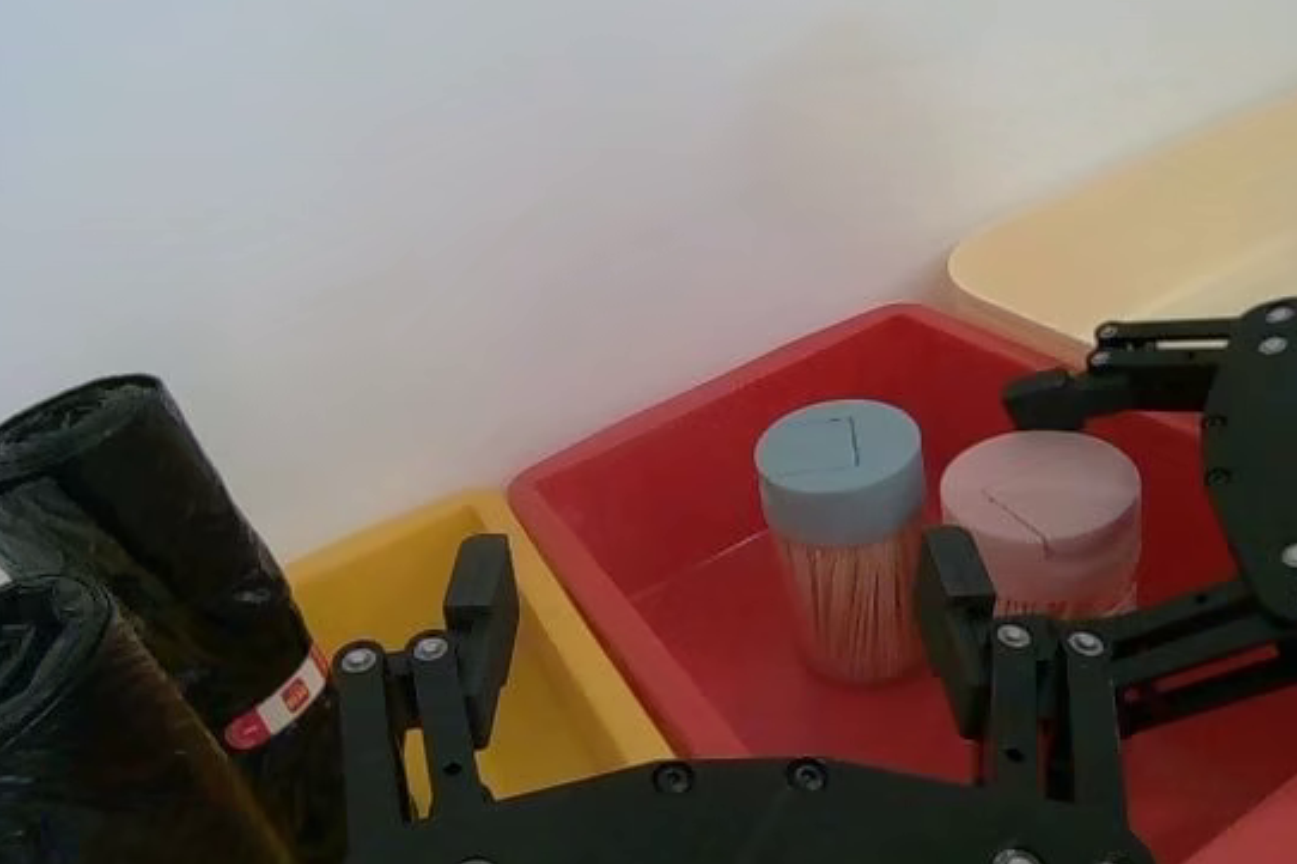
1. From where this photo was taken, how far away is the garbage bag at (x=99, y=489)? A rough figure will do.
approx. 20 centimetres
2. need width of the grey-blue lid
A rough figure will do.
approx. 5 centimetres
3. What is the true 3D distance from the grey-blue lid at (x=838, y=465) to the garbage bag at (x=99, y=489)? A rough figure will do.
approx. 19 centimetres
4. i need the depth for the grey-blue lid
A rough figure will do.
approx. 28 centimetres
